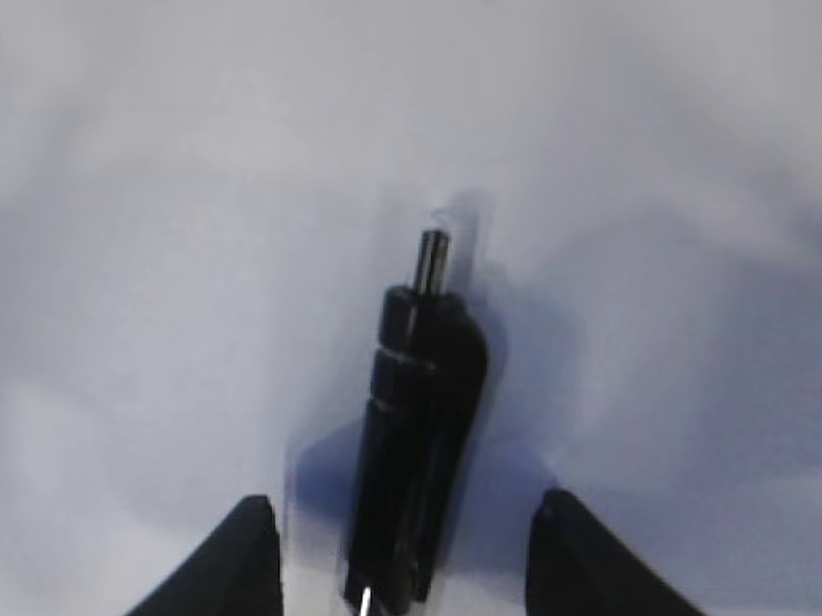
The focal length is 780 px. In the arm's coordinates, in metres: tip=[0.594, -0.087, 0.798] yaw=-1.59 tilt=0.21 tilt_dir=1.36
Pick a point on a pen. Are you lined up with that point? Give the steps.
Pen: at (428, 374)
Spot straight below the gripper: (401, 514)
Offset right in the image ≈ 0.004 m
Offset up in the image ≈ 0.025 m
Image right, in the arm's axes = (cos(yaw), sin(yaw)) = (cos(-1.59), sin(-1.59)) = (-0.019, -1.000)
Image up, in the arm's axes = (-sin(yaw), cos(yaw)) = (1.000, -0.019)
Move = offset right * image right + offset up * image up = 0.004 * (-0.019, -1.000) + 0.025 * (1.000, -0.019) = (0.025, -0.004) m
Goal = tip + move = (0.594, -0.087) + (0.025, -0.004) = (0.619, -0.091) m
Distance to move = sqrt(0.025^2 + (-0.004)^2) = 0.025 m
Lined up (within 0.02 m)? 0.025 >= 0.02, so no
